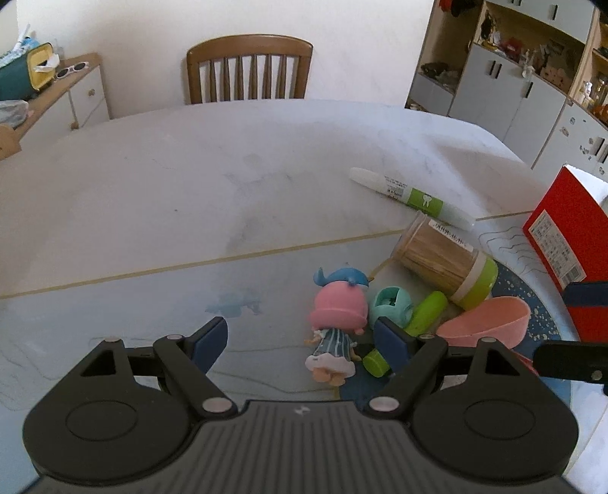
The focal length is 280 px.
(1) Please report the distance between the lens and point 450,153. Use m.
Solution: 0.380 metres
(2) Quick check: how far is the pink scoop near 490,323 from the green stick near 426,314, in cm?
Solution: 4.8 centimetres
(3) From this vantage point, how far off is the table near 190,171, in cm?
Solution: 27.3 centimetres
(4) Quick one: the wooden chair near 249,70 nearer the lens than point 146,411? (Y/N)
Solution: N
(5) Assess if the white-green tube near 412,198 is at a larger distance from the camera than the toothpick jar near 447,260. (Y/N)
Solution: Y
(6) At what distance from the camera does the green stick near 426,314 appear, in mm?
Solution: 182 millimetres
